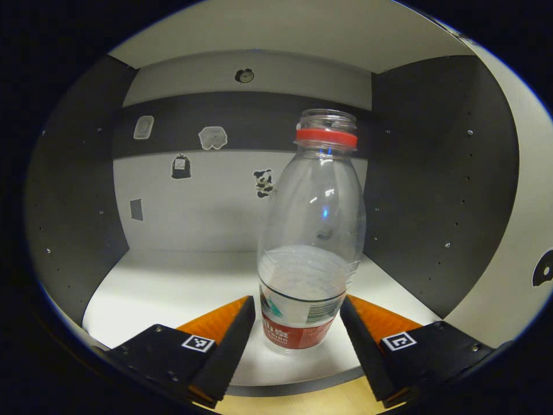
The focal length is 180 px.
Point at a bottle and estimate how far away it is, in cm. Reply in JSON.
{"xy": [310, 230], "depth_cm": 9.0}
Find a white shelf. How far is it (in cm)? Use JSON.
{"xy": [159, 288], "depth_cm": 19.5}
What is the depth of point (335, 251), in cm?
9.1
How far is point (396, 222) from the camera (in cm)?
27.1
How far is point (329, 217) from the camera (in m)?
0.09
